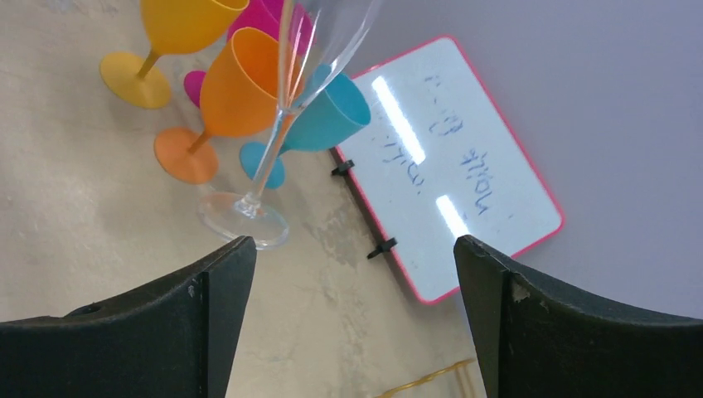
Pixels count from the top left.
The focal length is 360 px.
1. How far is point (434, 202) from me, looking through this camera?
62 centimeters or so.
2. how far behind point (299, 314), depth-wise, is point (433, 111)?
Approximately 21 centimeters.
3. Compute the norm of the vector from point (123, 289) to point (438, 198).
Around 47 centimeters, point to point.
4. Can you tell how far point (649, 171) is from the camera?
Its depth is about 56 centimeters.
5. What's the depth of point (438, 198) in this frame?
Roughly 62 centimeters.
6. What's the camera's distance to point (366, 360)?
The camera is 50 centimeters from point (366, 360).
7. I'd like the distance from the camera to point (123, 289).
It's 31 centimeters away.
